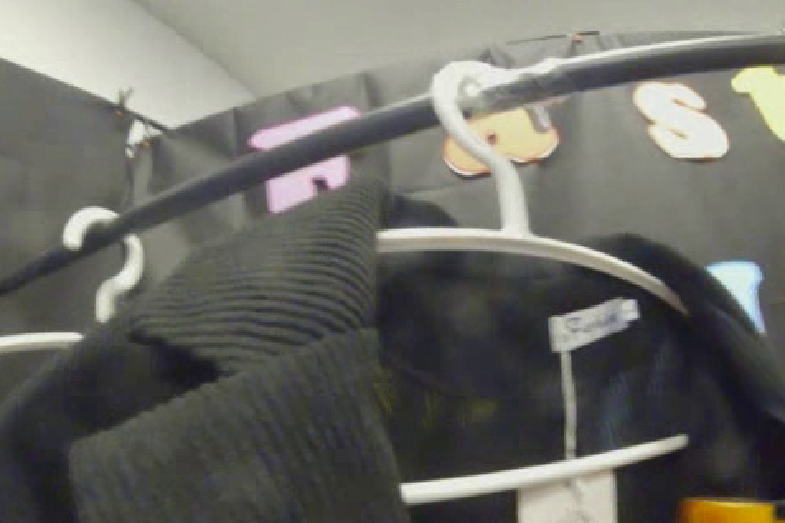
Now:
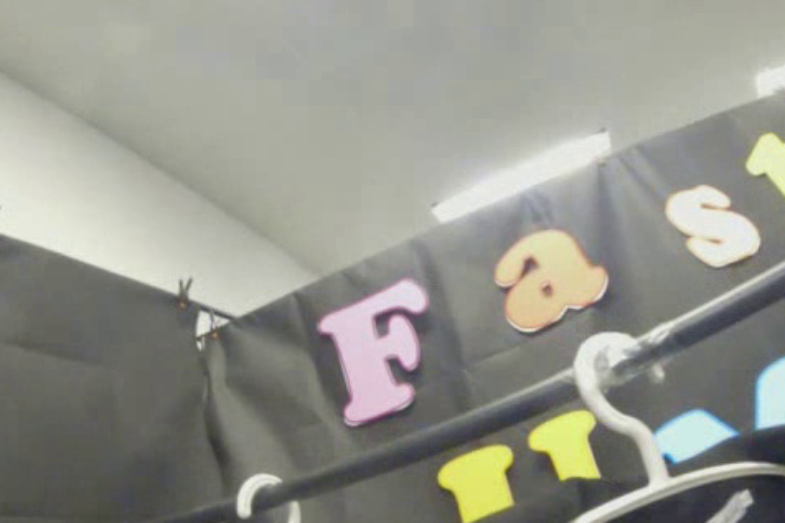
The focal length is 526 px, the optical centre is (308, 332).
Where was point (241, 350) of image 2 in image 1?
[170, 160]
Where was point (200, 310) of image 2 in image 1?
[135, 120]
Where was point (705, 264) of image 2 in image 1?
[664, 152]
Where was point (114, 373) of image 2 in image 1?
[32, 175]
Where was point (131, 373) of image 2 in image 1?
[49, 176]
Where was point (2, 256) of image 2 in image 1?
out of view
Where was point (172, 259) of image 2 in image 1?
[120, 77]
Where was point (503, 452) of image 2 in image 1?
hidden
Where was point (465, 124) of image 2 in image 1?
out of view
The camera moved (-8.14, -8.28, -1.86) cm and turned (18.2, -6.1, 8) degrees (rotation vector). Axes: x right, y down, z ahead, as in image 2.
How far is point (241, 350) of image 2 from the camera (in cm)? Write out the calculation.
Same point in image 1: (170, 160)
Lens distortion: too large to triangulate
Depth ≈ 145.3 cm
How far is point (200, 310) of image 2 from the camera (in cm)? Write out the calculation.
Same point in image 1: (135, 120)
Lens distortion: too large to triangulate
Depth ≈ 162.3 cm
